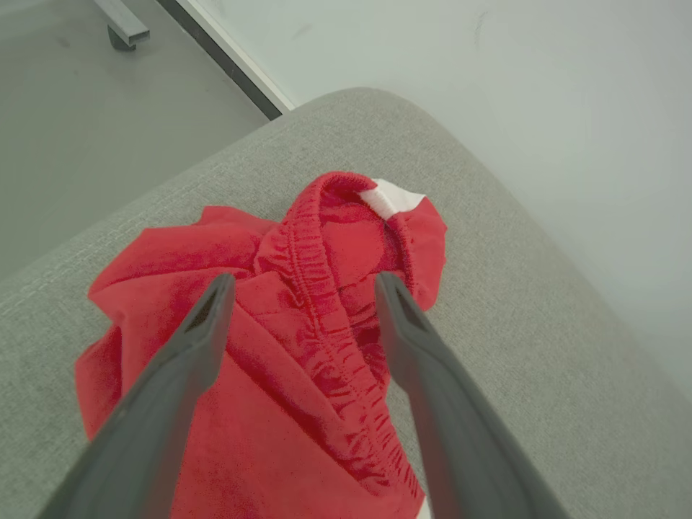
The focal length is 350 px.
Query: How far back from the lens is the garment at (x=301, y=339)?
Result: Approximately 166 millimetres.
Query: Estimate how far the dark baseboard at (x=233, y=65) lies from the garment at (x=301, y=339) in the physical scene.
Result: Approximately 561 millimetres.
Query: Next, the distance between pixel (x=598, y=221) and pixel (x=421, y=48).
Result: Approximately 290 millimetres.
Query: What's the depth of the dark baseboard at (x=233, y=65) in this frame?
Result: Approximately 563 millimetres.
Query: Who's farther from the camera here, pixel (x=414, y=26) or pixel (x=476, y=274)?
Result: Pixel (x=414, y=26).
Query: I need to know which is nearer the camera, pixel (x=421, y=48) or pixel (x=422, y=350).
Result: Pixel (x=422, y=350).
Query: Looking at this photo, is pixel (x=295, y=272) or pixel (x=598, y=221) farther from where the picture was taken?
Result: Pixel (x=598, y=221).
